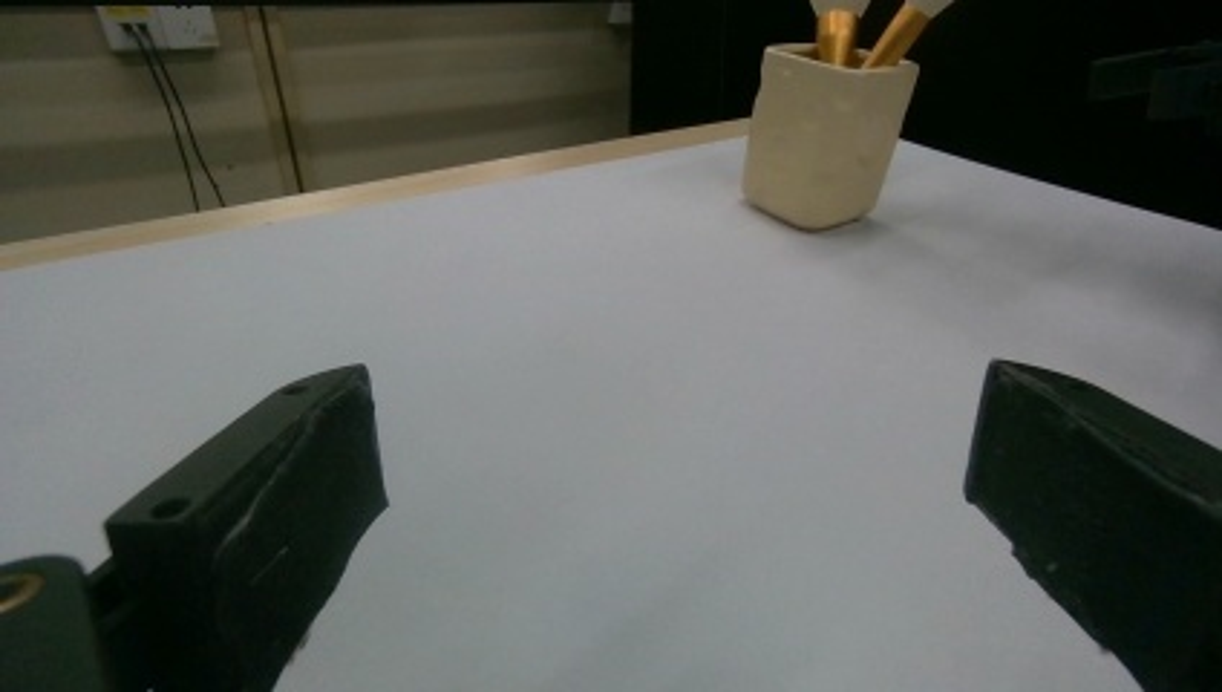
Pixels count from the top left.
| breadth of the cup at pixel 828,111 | 3.8 in |
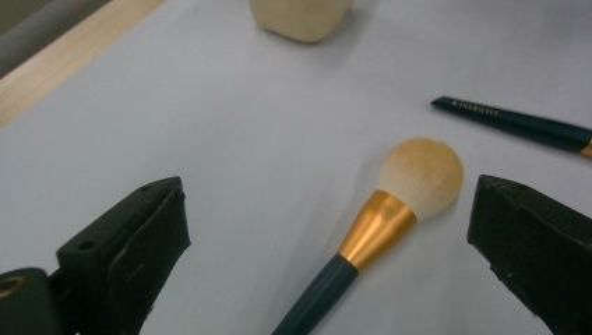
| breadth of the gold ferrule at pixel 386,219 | 1.0 in |
